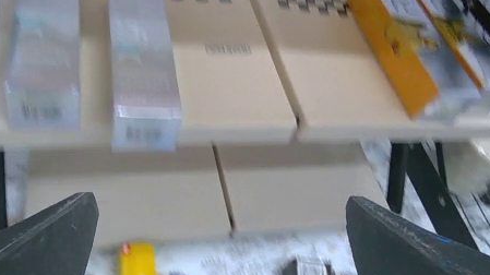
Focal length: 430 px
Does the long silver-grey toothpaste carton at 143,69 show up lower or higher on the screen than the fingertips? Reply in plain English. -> The long silver-grey toothpaste carton at 143,69 is higher in the 2D image.
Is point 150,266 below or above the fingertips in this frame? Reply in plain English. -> In the frame, point 150,266 is below the fingertips.
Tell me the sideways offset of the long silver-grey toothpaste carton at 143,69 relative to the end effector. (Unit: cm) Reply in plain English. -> The sideways correction needed to align the end effector with the long silver-grey toothpaste carton at 143,69 is 5.3cm to the left.
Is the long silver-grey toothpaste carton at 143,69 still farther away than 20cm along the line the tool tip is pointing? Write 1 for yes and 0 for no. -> 0
